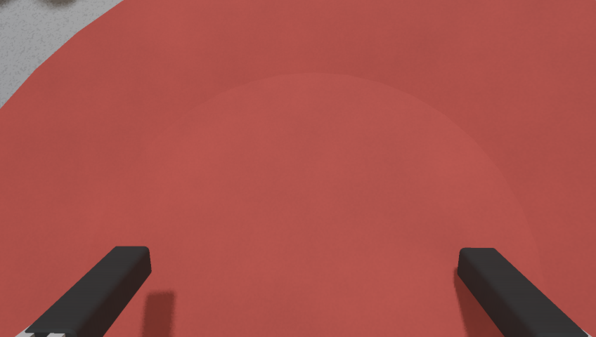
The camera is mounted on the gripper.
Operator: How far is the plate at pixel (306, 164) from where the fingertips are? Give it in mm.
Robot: about 38 mm
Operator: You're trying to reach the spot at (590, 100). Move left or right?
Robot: right
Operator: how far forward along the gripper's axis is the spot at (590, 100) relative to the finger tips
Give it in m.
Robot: about 0.020 m
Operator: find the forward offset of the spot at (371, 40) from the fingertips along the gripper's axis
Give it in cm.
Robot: about 5.3 cm
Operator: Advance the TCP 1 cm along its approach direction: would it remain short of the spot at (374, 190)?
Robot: yep
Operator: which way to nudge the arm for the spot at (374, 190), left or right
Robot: right
